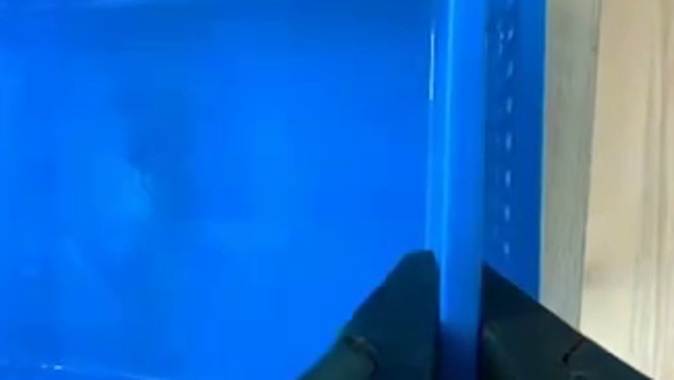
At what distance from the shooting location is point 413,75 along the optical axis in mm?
190

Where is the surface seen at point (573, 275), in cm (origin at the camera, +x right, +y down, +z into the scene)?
(11.1, 4.0, 30.7)

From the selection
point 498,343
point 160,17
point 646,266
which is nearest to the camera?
point 498,343

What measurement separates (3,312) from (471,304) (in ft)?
0.666

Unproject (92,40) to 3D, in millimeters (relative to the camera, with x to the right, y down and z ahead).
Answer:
(-80, -49, 226)

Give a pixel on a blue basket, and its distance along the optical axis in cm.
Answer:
(137, 144), 22.0 cm

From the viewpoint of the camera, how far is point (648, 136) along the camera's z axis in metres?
0.294

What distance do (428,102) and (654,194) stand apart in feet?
0.528

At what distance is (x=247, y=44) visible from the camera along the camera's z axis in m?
0.208

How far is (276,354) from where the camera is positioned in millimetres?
204

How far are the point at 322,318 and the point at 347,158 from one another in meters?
0.047

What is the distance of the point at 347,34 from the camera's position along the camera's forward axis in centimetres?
19.7

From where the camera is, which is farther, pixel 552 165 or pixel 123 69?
pixel 552 165

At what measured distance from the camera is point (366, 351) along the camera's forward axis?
2.79 inches

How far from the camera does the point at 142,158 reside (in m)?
0.220

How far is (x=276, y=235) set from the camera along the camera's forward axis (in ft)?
0.669
